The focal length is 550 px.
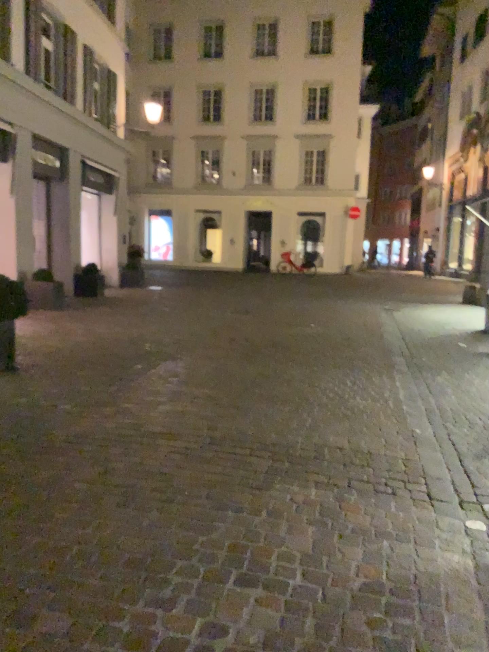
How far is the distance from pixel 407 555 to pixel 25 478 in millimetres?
2070

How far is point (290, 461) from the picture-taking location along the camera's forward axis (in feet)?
11.2

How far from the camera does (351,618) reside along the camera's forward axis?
6.66 ft

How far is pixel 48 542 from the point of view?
2439 mm

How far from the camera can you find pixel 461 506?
294 cm

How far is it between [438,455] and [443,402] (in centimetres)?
126

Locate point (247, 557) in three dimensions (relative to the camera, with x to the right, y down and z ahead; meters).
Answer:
(0.02, 1.03, 2.35)

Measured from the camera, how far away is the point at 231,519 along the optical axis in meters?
2.67

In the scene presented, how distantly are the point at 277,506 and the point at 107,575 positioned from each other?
3.13 ft

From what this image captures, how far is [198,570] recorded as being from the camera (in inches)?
88.7

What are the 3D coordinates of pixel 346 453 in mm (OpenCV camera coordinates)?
(674, 881, 3578)

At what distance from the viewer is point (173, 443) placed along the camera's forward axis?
3.62 metres

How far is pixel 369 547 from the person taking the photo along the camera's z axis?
8.16 feet

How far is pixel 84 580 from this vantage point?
2.18 metres

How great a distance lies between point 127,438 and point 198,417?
24.6 inches

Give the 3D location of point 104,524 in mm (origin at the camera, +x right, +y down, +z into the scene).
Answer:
(-661, 978, 2594)
